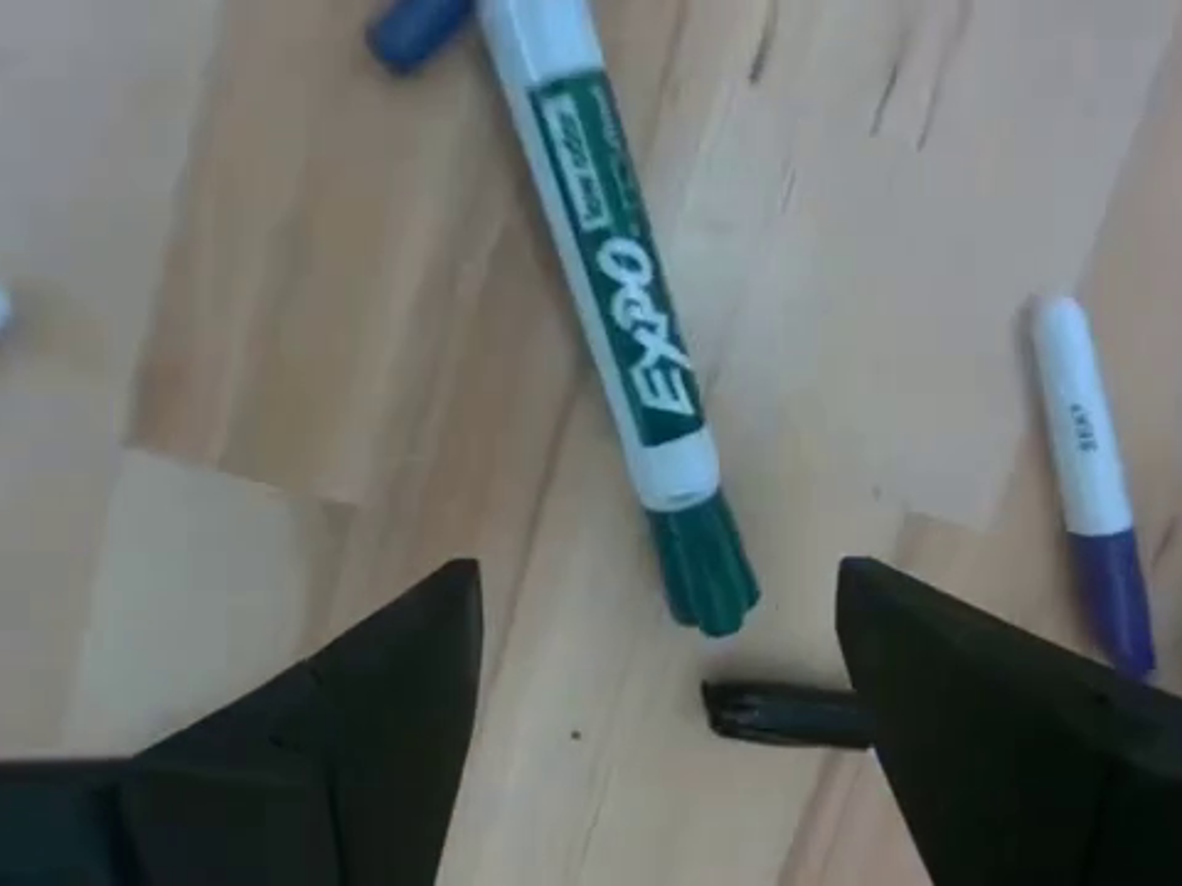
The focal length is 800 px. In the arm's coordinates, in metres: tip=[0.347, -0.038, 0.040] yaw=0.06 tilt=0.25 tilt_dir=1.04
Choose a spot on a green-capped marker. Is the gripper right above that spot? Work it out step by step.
Green-capped marker: pixel (619, 271)
Spot straight below the gripper: (600, 498)
Error right in the picture ≈ 0.001 m
Error up in the picture ≈ 0.044 m
Picture right, in the arm's axes = (cos(yaw), sin(yaw)) = (cos(0.06), sin(0.06)) = (0.998, 0.060)
Picture up, in the arm's axes = (-sin(yaw), cos(yaw)) = (-0.060, 0.998)
Move = error right × picture right + error up × picture up = 0.001 × (0.998, 0.060) + 0.044 × (-0.060, 0.998) = (-0.002, 0.044) m
New position = tip + move = (0.347, -0.038) + (-0.002, 0.044) = (0.345, 0.006) m
Length of the move = √((-0.002)² + 0.044²) = 0.044 m
Lined up (within 0.02 m)? 0.044 ≥ 0.02, so no
